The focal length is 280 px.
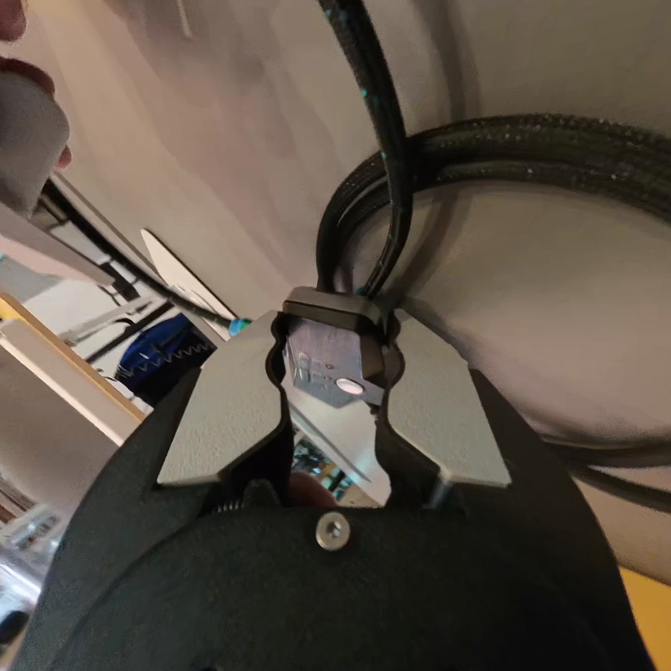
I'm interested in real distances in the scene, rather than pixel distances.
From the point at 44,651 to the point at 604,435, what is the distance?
0.164 metres

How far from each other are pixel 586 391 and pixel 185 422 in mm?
133

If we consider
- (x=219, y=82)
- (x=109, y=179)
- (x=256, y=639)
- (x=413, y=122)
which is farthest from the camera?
(x=109, y=179)

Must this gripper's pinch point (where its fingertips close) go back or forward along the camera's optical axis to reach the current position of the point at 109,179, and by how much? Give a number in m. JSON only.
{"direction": "forward", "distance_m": 0.151}

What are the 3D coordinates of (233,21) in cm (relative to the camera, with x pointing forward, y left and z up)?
(9.1, 3.3, 10.2)

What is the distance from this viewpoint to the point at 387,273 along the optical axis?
0.110 meters

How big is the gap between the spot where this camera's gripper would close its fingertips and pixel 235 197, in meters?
0.093

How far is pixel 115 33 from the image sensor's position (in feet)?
0.432

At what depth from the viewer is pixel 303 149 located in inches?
4.29

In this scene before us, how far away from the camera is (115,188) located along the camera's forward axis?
0.995ft

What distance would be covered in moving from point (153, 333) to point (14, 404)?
178.0cm

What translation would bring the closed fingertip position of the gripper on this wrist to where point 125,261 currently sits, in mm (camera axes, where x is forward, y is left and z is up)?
(326, 350, 112)

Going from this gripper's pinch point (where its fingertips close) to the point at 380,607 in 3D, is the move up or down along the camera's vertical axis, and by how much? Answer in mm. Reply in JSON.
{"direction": "down", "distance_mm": 50}

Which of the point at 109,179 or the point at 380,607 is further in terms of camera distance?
the point at 109,179

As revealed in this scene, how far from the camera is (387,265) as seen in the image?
0.343 feet

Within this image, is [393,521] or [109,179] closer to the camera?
[393,521]

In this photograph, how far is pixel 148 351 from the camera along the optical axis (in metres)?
1.888

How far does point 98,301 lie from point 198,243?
4.859 metres

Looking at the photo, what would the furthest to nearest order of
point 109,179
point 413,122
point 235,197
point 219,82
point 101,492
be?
point 109,179
point 235,197
point 219,82
point 413,122
point 101,492

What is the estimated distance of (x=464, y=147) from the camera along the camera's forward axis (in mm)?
71

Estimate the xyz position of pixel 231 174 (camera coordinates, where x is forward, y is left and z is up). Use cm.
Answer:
(15.0, 5.5, 8.6)

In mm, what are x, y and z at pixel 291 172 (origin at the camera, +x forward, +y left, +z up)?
(122, 19, 70)

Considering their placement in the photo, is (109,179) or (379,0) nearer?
(379,0)

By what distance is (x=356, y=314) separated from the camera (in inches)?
4.18

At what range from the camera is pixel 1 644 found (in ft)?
7.422

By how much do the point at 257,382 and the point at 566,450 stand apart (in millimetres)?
135

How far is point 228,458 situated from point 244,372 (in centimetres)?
3.0
